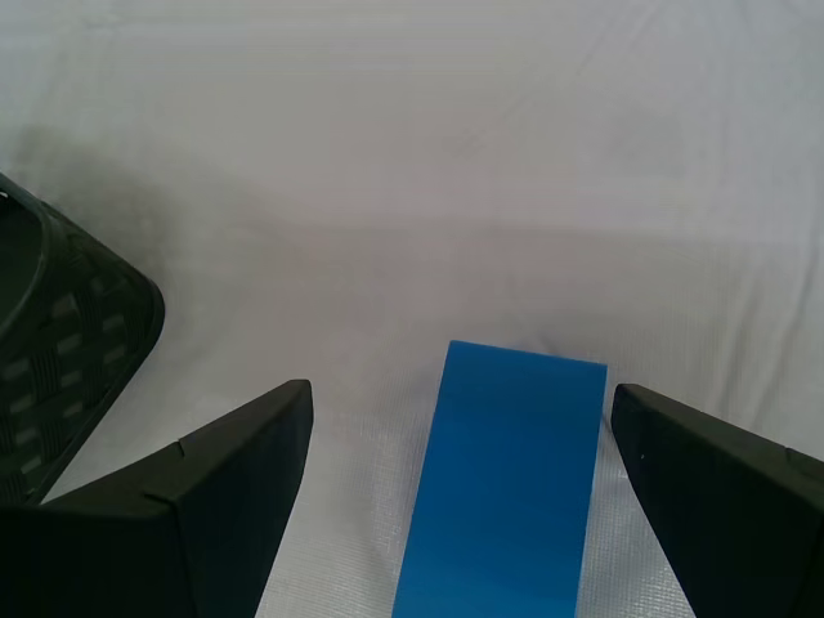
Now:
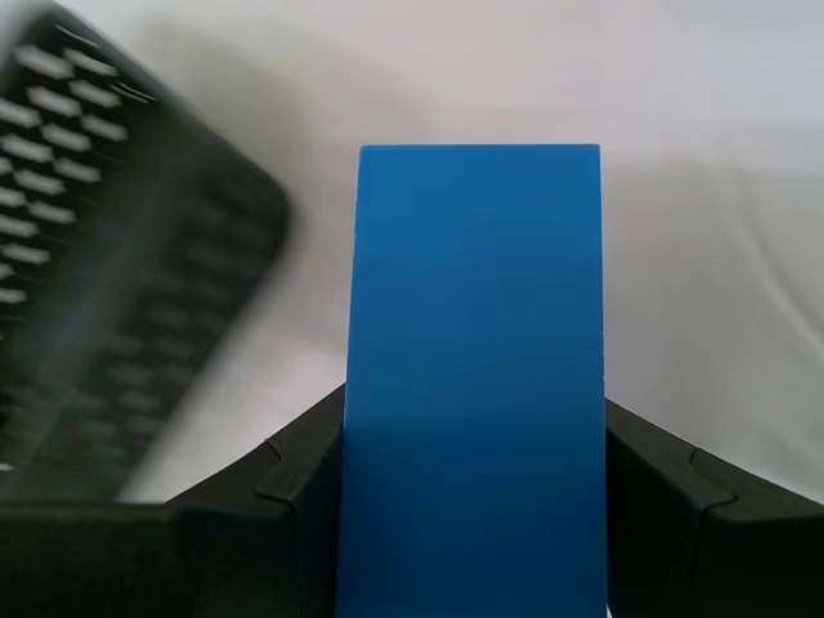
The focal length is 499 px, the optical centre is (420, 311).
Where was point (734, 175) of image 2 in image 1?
[497, 253]
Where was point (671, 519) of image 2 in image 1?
on the gripper
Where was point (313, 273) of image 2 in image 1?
[159, 352]
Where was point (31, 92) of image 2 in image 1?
out of view
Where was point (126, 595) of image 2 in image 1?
on the gripper
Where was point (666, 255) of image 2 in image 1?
[453, 317]
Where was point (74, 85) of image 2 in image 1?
out of view
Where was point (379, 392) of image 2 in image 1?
moved
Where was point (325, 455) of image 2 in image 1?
on the gripper
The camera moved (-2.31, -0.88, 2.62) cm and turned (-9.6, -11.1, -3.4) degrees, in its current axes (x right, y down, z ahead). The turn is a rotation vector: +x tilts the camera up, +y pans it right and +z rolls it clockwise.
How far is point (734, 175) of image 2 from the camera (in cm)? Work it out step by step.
In image 1: (497, 253)
Lens distortion: small
Corrected for the turn = (497, 253) rotated by (9.6, 11.1, 3.4) degrees = (611, 168)
Disparity in x = 611 - 734 = -123 px
Pixels from centre = 611 - 420 = 191 px
Depth = (focal length · move right - pixels from centre · move ahead) / disparity = (499 · (-2.31) - 191 · 2.62) / (-123) = (-1152.69 - 500.42) / (-123) = -1653.11 / (-123) = 13.4 cm
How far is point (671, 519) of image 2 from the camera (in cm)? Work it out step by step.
In image 1: it moves with the camera, so can't triangulate
Estimated depth ≈ 6.3 cm
